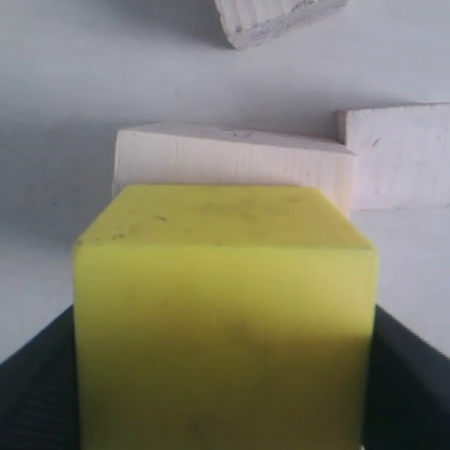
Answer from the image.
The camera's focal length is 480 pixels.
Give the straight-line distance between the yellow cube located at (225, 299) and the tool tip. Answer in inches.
1.1 inches
